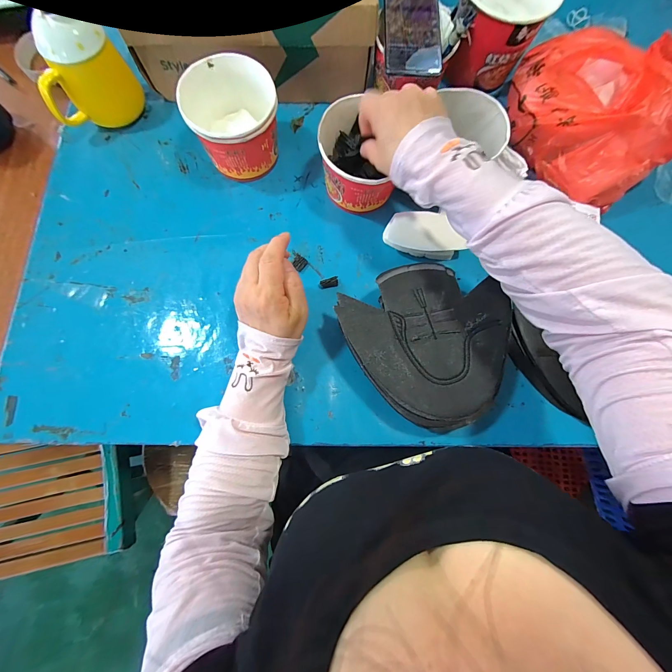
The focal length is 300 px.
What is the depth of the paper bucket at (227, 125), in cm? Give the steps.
Edges: (233, 52), (233, 180)
Actual size ≈ 17.0 cm
Apparent size = 180 − 52 = 128 px
Depth = focal length × actual size ÷ apparent size = 300 × 17.0 ÷ 128 = 39.8 cm
